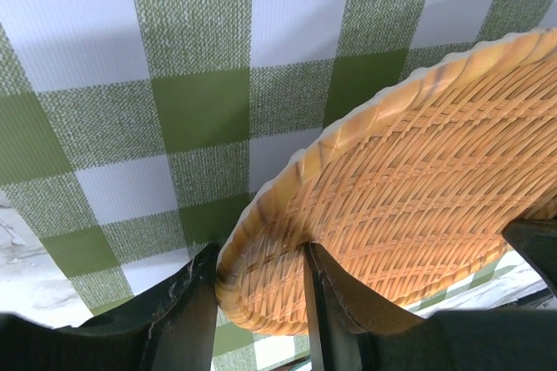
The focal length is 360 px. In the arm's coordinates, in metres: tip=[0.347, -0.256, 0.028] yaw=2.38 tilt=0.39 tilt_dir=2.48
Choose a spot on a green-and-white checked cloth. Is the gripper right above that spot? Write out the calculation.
Green-and-white checked cloth: pixel (131, 106)
Where the gripper would land: (266, 249)
Gap right in the picture ≈ -0.032 m
Gap up in the picture ≈ 0.073 m
Picture right, in the arm's axes = (cos(yaw), sin(yaw)) = (cos(2.38), sin(2.38)) = (-0.724, 0.690)
Picture up, in the arm's axes = (-sin(yaw), cos(yaw)) = (-0.690, -0.724)
Move = gap right × picture right + gap up × picture up = -0.032 × (-0.724, 0.690) + 0.073 × (-0.690, -0.724) = (-0.027, -0.075) m
New position = tip + move = (0.347, -0.256) + (-0.027, -0.075) = (0.320, -0.331) m
Distance to move = √((-0.027)² + (-0.075)²) = 0.080 m
Lined up (within 0.02 m)? 0.080 ≥ 0.02, so no
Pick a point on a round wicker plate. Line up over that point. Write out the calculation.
Round wicker plate: pixel (478, 145)
Where the gripper would land: (266, 249)
Gap right in the picture ≈ 0.085 m
Gap up in the picture ≈ 0.035 m
Picture right, in the arm's axes = (cos(yaw), sin(yaw)) = (cos(2.38), sin(2.38)) = (-0.724, 0.690)
Picture up, in the arm's axes = (-sin(yaw), cos(yaw)) = (-0.690, -0.724)
Move = gap right × picture right + gap up × picture up = 0.085 × (-0.724, 0.690) + 0.035 × (-0.690, -0.724) = (-0.086, 0.033) m
New position = tip + move = (0.347, -0.256) + (-0.086, 0.033) = (0.261, -0.223) m
Distance to move = √((-0.086)² + 0.033²) = 0.092 m
Lined up before moving (within 0.02 m)? 0.092 ≥ 0.02, so no
